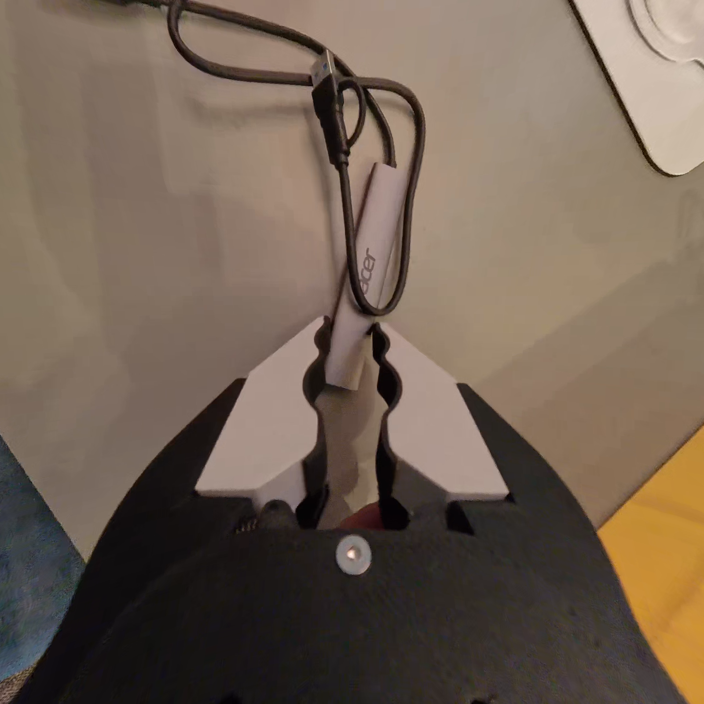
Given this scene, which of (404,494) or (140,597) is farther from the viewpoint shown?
(404,494)

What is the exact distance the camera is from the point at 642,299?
8.31 inches

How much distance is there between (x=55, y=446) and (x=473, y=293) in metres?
0.217

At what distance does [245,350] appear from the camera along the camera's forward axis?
0.144 meters

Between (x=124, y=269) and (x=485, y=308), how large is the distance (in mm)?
190

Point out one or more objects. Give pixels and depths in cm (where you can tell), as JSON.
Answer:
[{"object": "black cable", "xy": [411, 160]}, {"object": "USB-A plug", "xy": [325, 74], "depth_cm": 14.0}, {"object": "silver stick-shaped hub", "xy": [377, 228], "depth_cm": 15.4}]

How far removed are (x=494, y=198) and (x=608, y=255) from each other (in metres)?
0.096

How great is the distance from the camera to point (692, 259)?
22.7 cm

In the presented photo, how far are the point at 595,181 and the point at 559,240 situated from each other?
2.23 inches

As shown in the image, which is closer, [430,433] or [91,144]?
[430,433]

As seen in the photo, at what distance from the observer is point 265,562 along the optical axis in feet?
0.159

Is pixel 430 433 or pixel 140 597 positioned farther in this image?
pixel 430 433

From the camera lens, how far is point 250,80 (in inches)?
5.85

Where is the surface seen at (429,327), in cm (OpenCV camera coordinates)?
(4.5, -1.4, 16.9)

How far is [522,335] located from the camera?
0.606 feet

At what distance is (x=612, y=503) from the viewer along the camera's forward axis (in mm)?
193

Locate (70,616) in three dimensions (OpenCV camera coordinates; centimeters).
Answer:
(-4.3, 4.1, 4.6)

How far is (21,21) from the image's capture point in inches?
5.05
